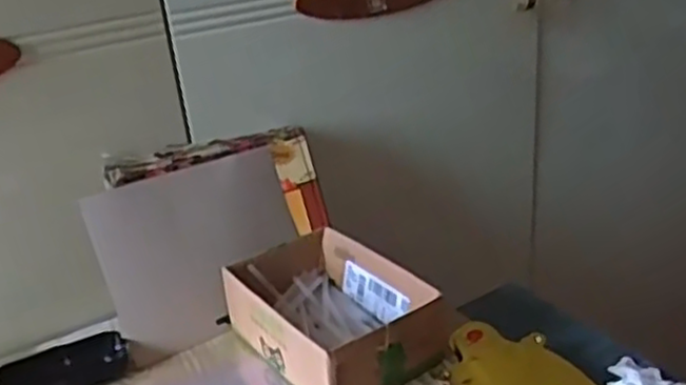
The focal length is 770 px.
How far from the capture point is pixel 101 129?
30.75 inches

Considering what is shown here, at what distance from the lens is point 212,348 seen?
750 mm

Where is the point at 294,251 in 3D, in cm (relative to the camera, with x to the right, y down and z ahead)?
(-4.9, 6.1, 79.0)

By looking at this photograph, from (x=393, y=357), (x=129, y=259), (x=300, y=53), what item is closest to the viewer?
(x=393, y=357)

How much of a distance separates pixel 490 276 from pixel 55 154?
1.862 ft

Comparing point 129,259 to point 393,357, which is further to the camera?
point 129,259

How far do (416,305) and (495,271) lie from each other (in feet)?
1.218

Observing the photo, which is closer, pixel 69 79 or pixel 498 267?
pixel 69 79

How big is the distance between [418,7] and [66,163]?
0.431 m

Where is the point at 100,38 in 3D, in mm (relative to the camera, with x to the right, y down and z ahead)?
(-229, -146, 760)

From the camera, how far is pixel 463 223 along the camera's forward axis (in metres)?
1.022

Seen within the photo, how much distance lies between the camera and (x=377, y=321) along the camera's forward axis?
736 millimetres

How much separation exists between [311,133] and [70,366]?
0.409m

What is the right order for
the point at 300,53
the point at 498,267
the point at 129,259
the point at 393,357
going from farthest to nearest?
the point at 498,267 > the point at 300,53 > the point at 129,259 > the point at 393,357

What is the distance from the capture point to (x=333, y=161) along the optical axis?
0.994 meters

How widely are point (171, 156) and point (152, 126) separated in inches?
1.40

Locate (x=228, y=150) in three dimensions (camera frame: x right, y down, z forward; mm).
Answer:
(-117, -42, 804)

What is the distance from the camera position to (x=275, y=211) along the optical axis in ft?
2.645

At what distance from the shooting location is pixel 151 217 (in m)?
0.756

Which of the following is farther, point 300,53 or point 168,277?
point 300,53

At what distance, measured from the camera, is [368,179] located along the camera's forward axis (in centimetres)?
99.9

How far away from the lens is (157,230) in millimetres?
758

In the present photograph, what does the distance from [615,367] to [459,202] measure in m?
0.371
